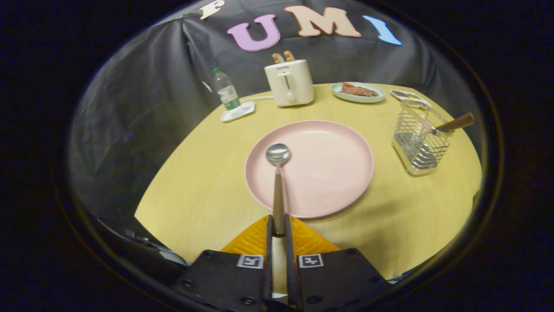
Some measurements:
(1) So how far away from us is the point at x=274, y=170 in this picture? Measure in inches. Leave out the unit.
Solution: 9.9
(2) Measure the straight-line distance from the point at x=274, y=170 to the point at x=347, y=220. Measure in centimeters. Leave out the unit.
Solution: 15.3
